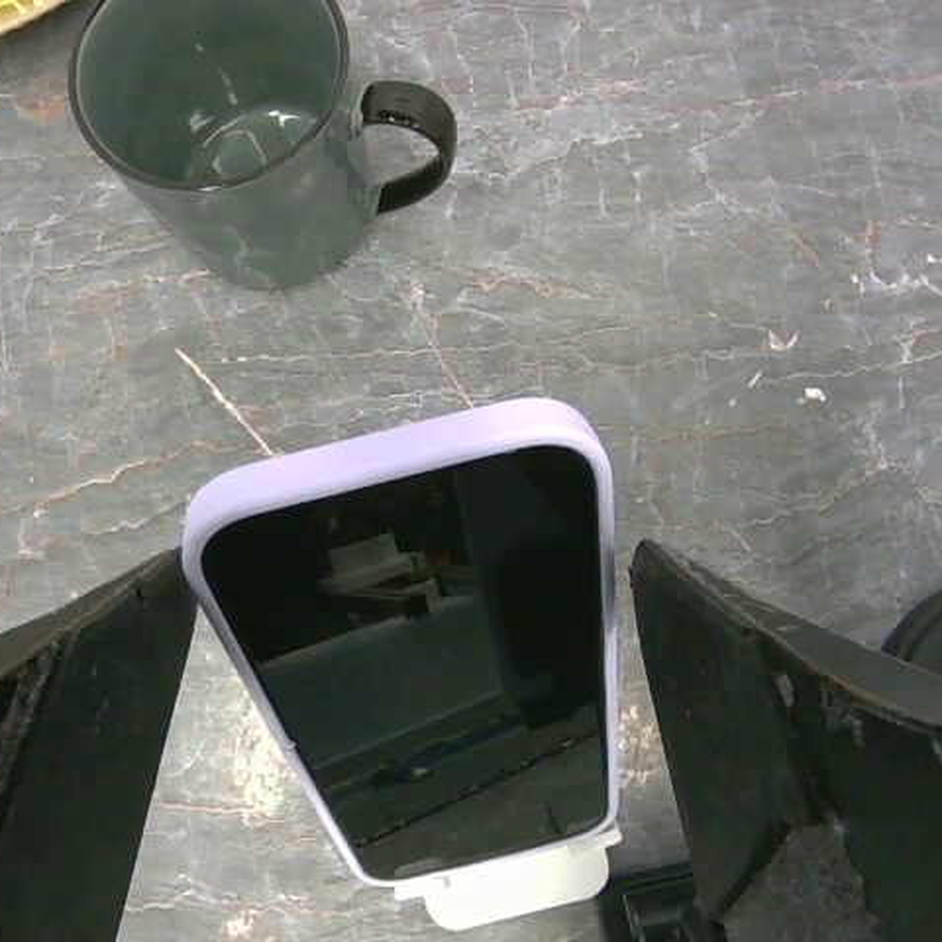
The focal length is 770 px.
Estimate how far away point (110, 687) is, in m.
0.110
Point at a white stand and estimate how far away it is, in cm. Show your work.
Location: (509, 888)
Endpoints: (427, 908), (607, 861)
Size in the image = √((607 − 427)² + (908 − 861)²) = 186 px
Real size ≈ 6.5 cm
Depth = focal length × real size / size in the image = 770 × 6.5 / 186 = 26.9 cm
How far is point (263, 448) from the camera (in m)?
0.308
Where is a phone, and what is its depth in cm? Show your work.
Location: (403, 587)
Endpoints: (253, 691), (613, 604)
Size in the image = √((613 − 253)² + (691 − 604)²) = 370 px
Real size ≈ 7.3 cm
Depth = focal length × real size / size in the image = 770 × 7.3 / 370 = 15.2 cm
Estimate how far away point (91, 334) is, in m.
0.321
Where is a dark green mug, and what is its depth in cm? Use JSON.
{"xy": [224, 106], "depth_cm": 30.9}
